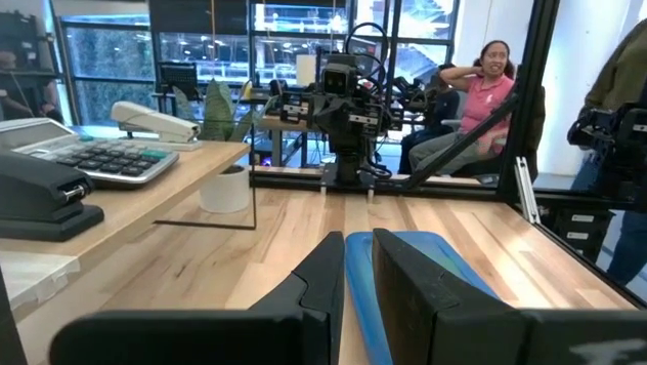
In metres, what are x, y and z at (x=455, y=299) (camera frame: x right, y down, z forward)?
(0.024, 0.022, 0.061)

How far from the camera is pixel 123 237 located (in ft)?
0.736

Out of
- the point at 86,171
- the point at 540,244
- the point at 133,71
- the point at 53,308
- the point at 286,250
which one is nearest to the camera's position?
the point at 86,171

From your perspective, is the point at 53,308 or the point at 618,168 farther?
the point at 618,168

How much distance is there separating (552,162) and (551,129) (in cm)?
34.7

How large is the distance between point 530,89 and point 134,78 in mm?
4084

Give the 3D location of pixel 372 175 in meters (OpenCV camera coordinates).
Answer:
(0.116, -0.016, 0.789)

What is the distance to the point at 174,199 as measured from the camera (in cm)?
28.9

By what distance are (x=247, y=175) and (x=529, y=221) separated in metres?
0.561

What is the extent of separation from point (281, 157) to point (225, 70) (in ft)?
7.075

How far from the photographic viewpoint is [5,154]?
210mm

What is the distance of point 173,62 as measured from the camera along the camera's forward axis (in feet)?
12.090

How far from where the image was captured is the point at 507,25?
3463 mm

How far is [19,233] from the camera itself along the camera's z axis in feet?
0.644

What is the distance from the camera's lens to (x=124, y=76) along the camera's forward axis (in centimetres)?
371.9

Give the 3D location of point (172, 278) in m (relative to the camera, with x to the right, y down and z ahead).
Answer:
(-0.191, 0.121, 0.417)

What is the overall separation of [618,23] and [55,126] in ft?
14.103

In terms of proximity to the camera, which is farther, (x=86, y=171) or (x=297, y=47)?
(x=297, y=47)

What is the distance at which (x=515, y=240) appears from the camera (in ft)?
1.843

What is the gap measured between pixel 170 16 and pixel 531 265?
13.590ft

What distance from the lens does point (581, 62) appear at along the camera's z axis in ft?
10.539

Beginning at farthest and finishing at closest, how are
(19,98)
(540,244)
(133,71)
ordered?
(133,71)
(19,98)
(540,244)

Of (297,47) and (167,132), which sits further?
(297,47)
